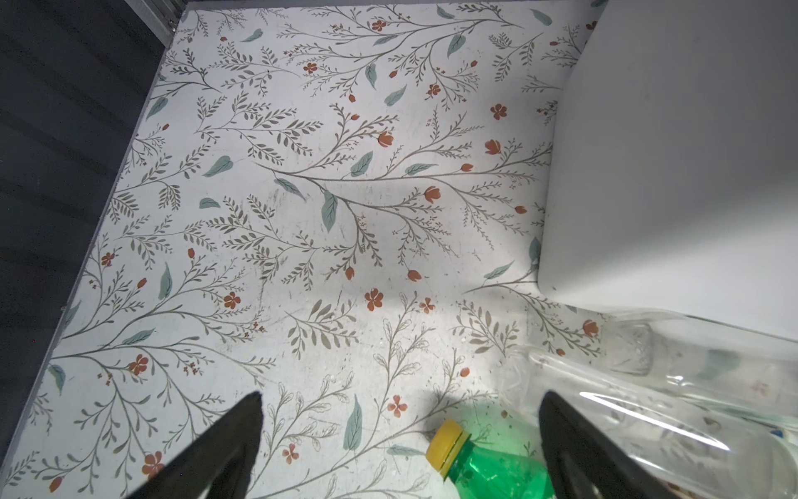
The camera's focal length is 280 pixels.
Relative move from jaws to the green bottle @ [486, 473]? Approximately 5.5 cm right, 10.4 cm down and 3.4 cm forward.
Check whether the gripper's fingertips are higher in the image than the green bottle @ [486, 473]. Yes.
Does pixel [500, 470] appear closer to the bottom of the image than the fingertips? Yes.
